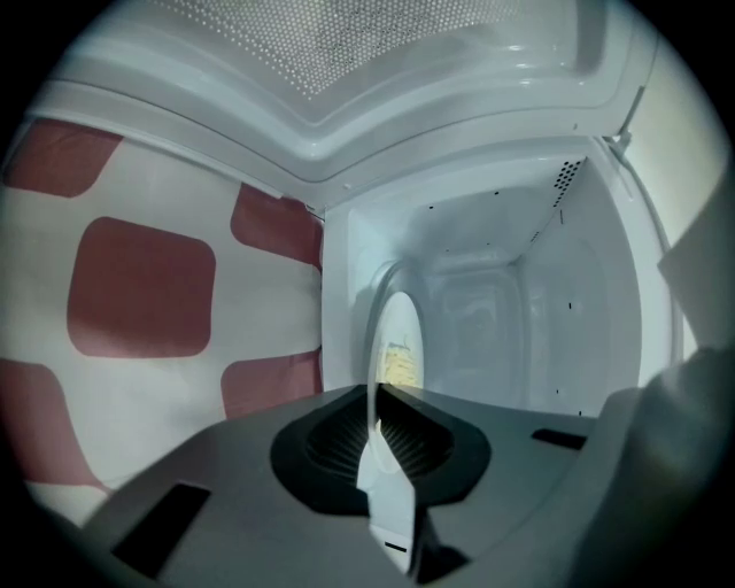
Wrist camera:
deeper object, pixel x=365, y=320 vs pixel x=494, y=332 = Pixel x=494, y=332.
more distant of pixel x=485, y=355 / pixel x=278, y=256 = Pixel x=485, y=355.
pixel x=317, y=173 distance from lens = 0.095 m.
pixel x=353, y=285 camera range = 0.124 m.
